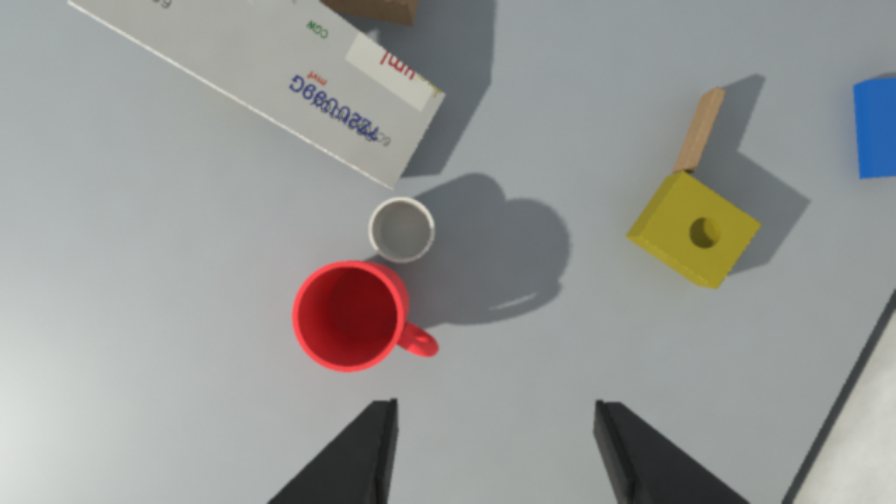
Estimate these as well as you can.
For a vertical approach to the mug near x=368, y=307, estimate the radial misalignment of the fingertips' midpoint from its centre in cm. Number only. 8
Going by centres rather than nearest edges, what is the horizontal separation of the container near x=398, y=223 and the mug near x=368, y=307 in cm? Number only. 7
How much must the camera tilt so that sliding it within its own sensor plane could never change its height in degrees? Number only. 1
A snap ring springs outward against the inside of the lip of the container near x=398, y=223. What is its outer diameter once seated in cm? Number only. 4
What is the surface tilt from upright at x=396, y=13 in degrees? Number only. 0
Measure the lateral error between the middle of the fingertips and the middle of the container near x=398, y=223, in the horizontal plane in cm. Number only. 6
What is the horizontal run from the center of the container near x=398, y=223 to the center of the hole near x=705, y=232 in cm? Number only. 22
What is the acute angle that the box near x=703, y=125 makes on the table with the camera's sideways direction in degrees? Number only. 69
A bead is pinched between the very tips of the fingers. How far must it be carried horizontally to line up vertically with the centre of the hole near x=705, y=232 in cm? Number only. 18
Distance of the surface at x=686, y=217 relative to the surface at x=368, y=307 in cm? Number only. 25
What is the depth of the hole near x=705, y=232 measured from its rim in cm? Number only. 1
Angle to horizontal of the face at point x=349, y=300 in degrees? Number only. 0
